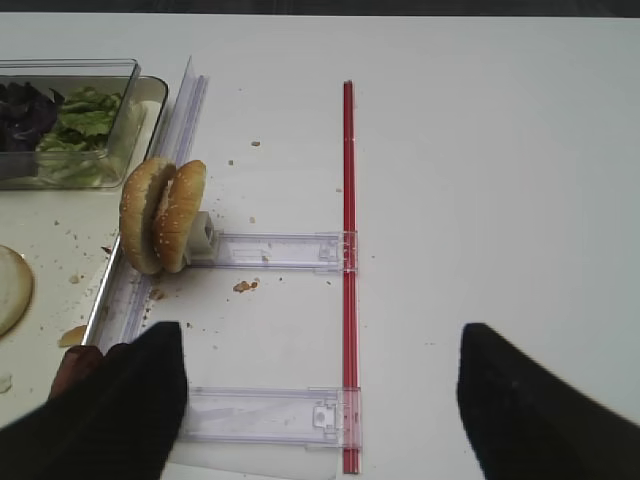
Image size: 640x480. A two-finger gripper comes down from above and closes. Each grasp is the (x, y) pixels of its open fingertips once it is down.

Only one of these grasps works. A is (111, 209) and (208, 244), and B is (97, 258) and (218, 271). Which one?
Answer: A

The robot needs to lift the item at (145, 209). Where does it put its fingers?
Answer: [[117, 207], [223, 210]]

